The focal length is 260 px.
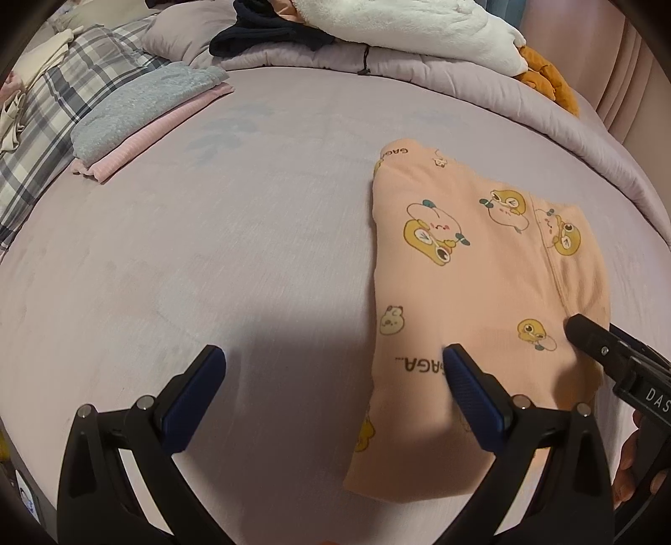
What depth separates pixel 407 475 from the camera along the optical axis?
0.080 meters

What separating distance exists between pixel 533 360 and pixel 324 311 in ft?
0.400

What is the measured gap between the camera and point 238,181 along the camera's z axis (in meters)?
0.197

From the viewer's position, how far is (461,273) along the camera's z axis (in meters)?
0.128

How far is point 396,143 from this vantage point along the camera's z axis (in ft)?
0.606

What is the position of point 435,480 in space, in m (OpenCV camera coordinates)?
(0.041, 0.086, 0.076)

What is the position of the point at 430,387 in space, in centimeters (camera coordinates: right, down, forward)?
(3.9, 4.6, 9.3)

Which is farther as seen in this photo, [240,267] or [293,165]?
[293,165]

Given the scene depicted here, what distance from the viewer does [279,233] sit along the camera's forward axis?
17.0 centimetres

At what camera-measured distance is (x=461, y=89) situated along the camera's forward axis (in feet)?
1.086

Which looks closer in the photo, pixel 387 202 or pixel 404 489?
pixel 404 489

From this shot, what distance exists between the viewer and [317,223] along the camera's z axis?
175 millimetres

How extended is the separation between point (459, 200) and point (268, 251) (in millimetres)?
134

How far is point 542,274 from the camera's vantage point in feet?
0.424

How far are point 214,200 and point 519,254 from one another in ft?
0.751

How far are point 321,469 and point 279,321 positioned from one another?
0.083 m

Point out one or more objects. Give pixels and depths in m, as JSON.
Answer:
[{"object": "lilac bed sheet", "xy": [218, 260], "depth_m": 0.156}, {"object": "peach printed garment", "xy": [482, 268], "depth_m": 0.132}]
